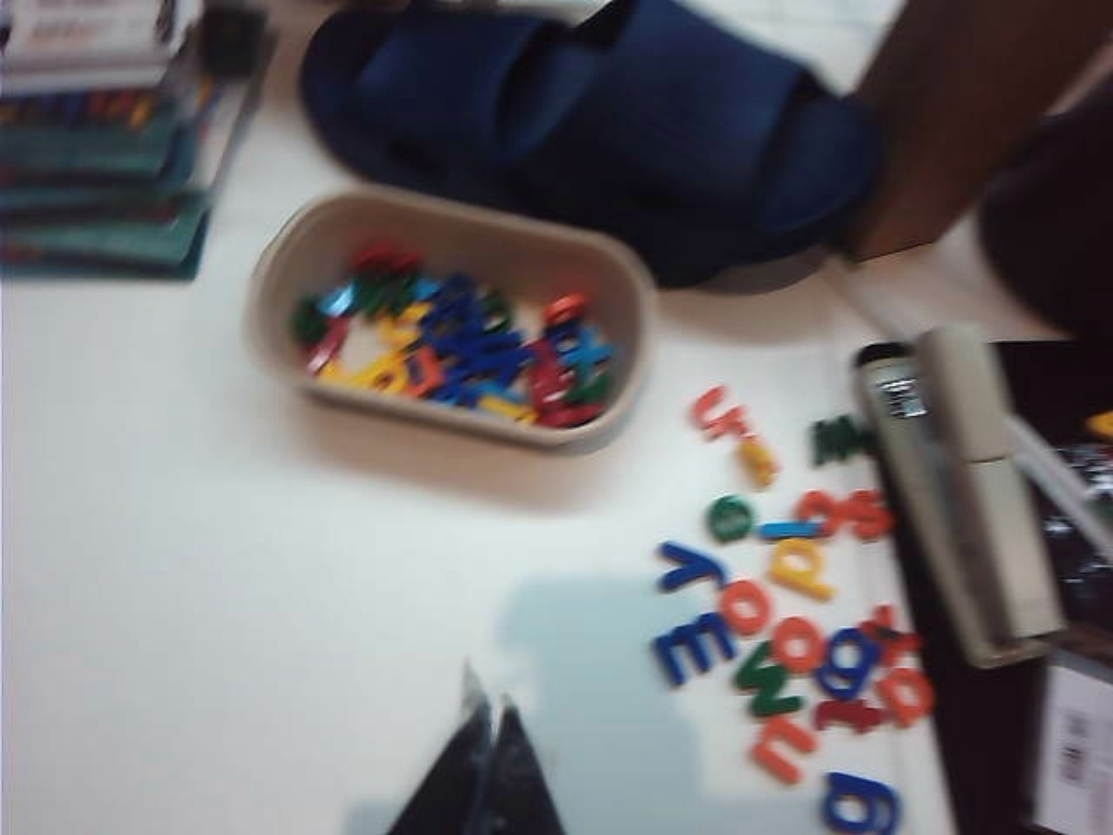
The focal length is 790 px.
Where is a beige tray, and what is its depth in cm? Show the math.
Pixel: (531, 260)
Edges: (254, 271), (646, 358)
Size in pixels = sqrt((646 - 254)**2 + (358 - 271)**2) = 402 px
Physical size ~ 19.0 cm
Distance from the camera = focal length * physical size / size in pixels = 790 * 19.0 / 402 = 37.3 cm
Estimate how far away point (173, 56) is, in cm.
39.8
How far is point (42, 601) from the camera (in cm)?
35.2
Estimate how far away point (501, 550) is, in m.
0.378
